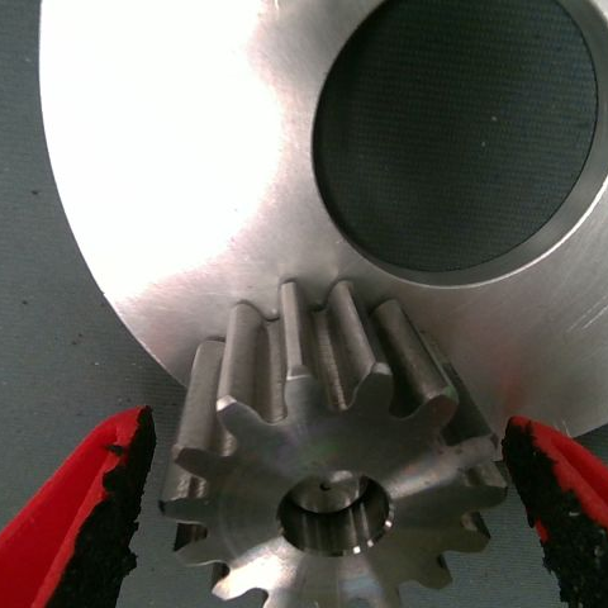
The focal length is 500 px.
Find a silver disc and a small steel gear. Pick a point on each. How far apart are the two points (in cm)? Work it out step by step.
Silver disc: pixel (180, 104), depth ≈ 7.8 cm
Small steel gear: pixel (329, 471), depth ≈ 7.0 cm
Gap across the image ≈ 6.0 cm
Depth gap = 7.8 - 7.0 = 0.8 cm
Distance = sqrt(gap across the image^2 + depth gap^2) = sqrt(6.0^2 + 0.8^2) = 6.1 cm
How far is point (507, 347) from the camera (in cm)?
9.7
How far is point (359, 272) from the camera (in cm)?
9.0
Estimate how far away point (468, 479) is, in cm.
7.2
